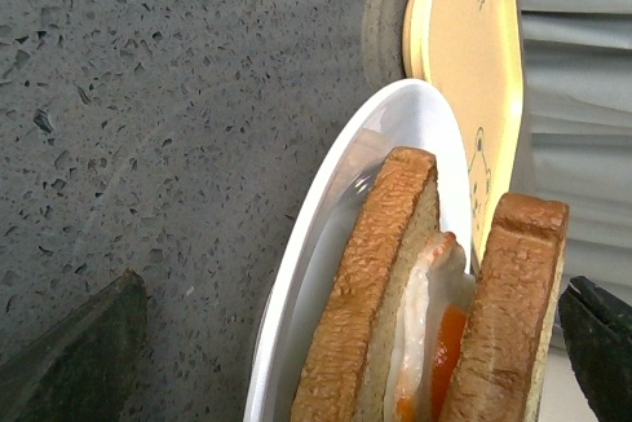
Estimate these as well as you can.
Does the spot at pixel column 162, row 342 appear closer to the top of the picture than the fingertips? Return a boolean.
False
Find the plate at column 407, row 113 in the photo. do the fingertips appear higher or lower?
Lower
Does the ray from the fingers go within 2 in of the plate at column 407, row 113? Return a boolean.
True
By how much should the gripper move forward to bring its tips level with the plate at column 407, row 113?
3.2 in
